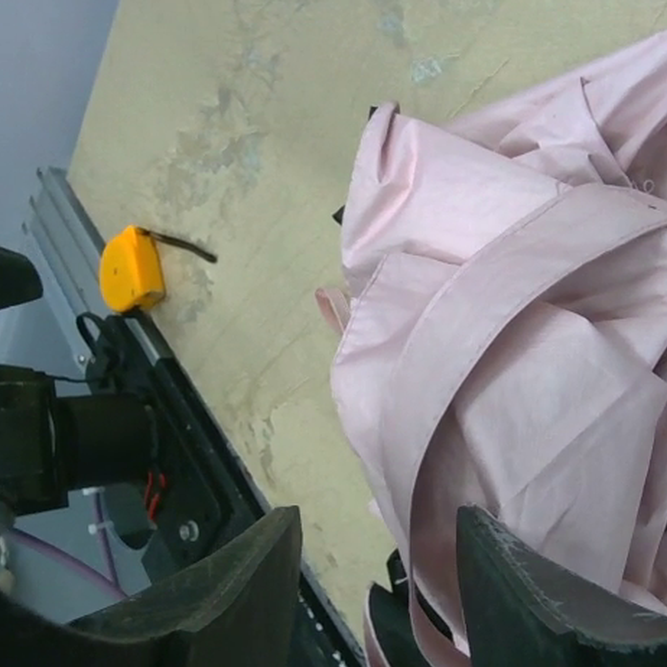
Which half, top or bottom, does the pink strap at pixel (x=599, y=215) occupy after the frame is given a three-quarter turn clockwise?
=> top
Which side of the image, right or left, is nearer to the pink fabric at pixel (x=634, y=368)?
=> right
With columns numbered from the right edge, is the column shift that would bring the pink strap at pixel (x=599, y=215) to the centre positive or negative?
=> positive
